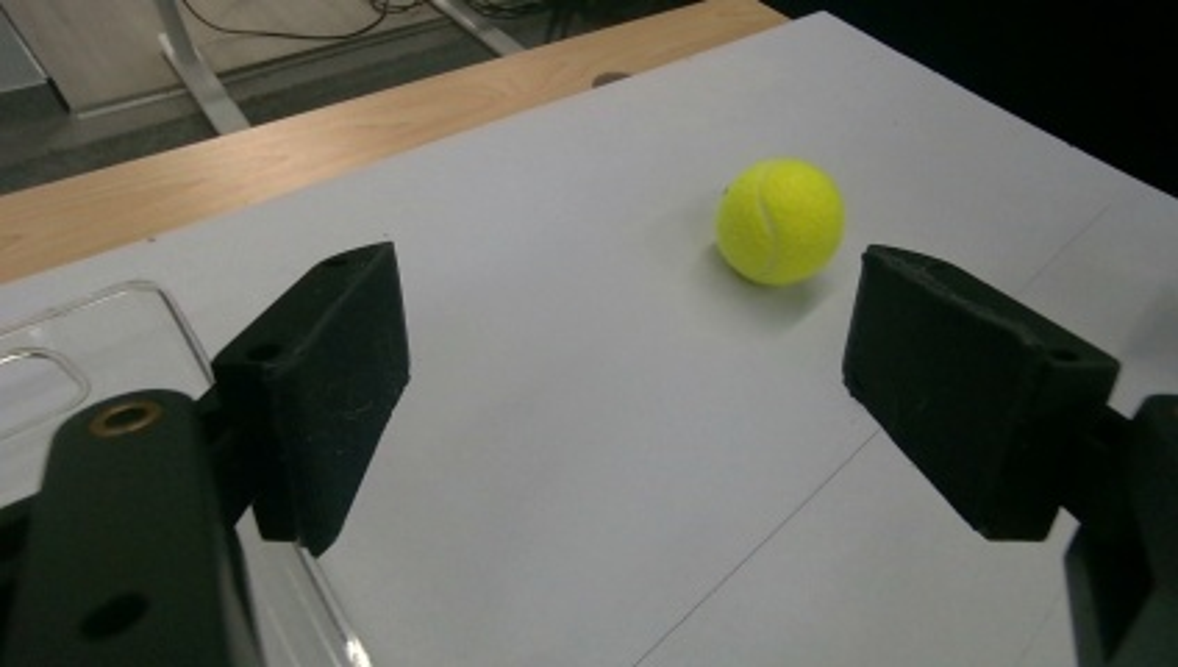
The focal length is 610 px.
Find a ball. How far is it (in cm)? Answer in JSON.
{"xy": [782, 218], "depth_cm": 29.4}
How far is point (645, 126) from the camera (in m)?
0.422
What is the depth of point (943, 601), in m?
0.240
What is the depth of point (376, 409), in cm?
9.4
